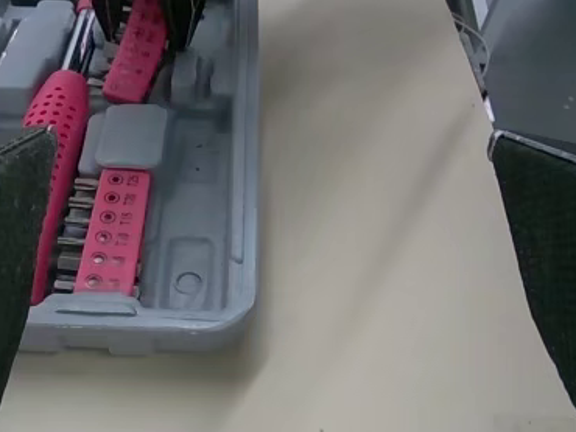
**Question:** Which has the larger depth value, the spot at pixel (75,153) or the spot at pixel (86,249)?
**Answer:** the spot at pixel (75,153)

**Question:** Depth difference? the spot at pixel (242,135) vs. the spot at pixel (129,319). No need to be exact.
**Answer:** 55 mm

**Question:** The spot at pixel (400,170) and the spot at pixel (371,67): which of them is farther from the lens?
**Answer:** the spot at pixel (371,67)

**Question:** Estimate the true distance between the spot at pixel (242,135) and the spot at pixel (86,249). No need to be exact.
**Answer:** 68 mm

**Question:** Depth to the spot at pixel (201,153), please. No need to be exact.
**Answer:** 219 mm

